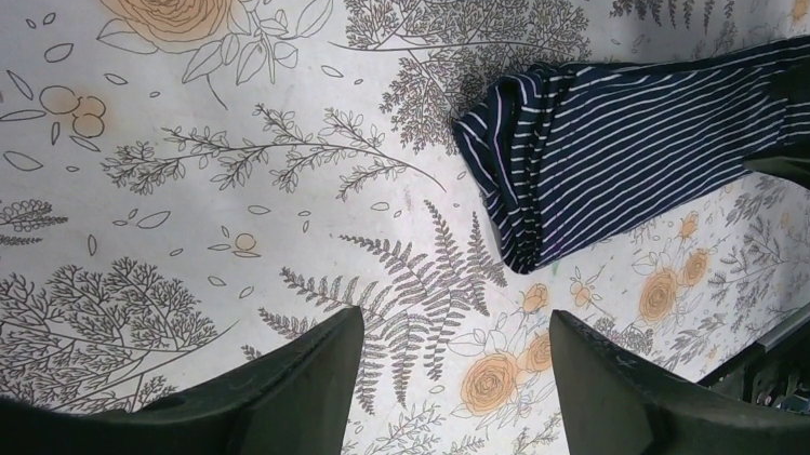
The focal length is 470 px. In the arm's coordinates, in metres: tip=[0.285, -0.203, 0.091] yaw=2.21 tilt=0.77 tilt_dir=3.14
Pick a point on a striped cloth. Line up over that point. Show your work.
Striped cloth: at (600, 143)
Going straight down, the gripper lands at: (368, 259)
Error right in the picture ≈ 0.117 m
Error up in the picture ≈ 0.052 m
Picture right, in the arm's axes = (cos(yaw), sin(yaw)) = (cos(2.21), sin(2.21)) = (-0.597, 0.803)
Picture up, in the arm's axes = (-sin(yaw), cos(yaw)) = (-0.803, -0.597)
Move = error right × picture right + error up × picture up = 0.117 × (-0.597, 0.803) + 0.052 × (-0.803, -0.597) = (-0.112, 0.063) m
New position = tip + move = (0.285, -0.203) + (-0.112, 0.063) = (0.173, -0.140) m
Length of the move = √((-0.112)² + 0.063²) = 0.129 m
Already lined up (within 0.02 m)? 0.129 ≥ 0.02, so no
